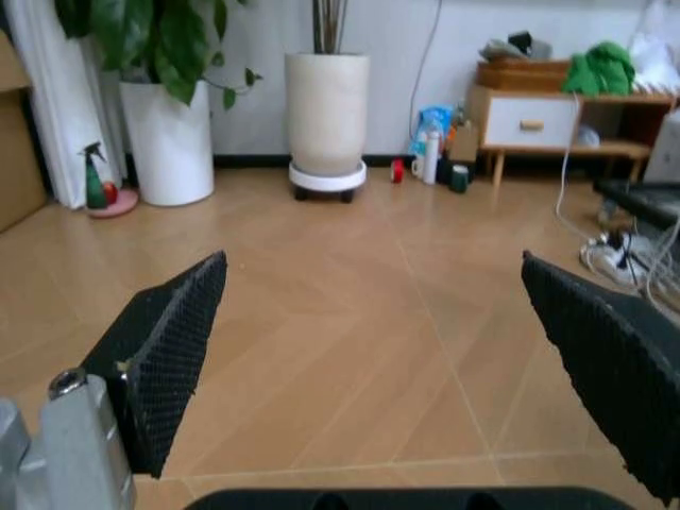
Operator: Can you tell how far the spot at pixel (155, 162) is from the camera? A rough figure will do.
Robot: 1.5 m
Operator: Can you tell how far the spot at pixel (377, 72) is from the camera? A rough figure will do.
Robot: 2.0 m
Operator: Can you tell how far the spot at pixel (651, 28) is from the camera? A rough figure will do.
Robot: 2.0 m
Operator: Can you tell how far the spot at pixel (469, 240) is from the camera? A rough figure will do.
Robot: 1.4 m
